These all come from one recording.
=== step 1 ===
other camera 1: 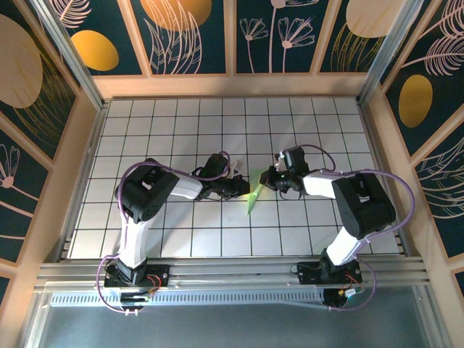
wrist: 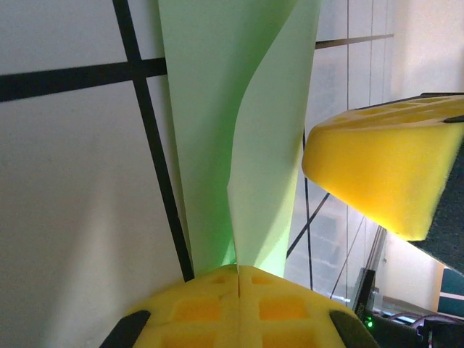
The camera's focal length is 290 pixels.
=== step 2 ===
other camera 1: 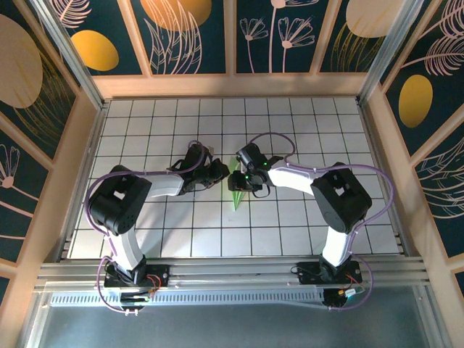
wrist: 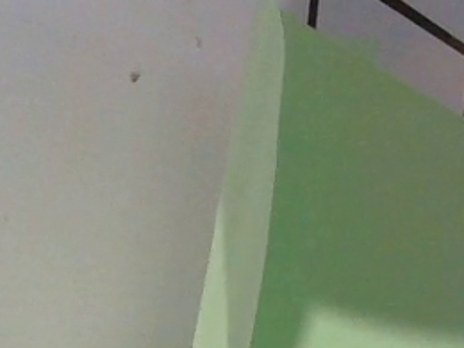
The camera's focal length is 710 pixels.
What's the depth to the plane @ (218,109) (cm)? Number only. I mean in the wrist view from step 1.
9.2

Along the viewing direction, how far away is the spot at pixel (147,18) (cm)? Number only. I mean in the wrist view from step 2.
13.6

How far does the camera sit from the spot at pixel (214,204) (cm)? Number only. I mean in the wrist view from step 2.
15.2

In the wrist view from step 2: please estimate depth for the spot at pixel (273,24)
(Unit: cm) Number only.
16.4

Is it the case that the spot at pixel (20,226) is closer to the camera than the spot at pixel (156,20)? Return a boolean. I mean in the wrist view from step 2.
True

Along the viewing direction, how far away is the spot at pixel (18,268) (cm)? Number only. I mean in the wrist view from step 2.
11.5

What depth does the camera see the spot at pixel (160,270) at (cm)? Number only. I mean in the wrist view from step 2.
14.0

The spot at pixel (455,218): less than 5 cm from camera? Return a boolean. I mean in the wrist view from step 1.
False

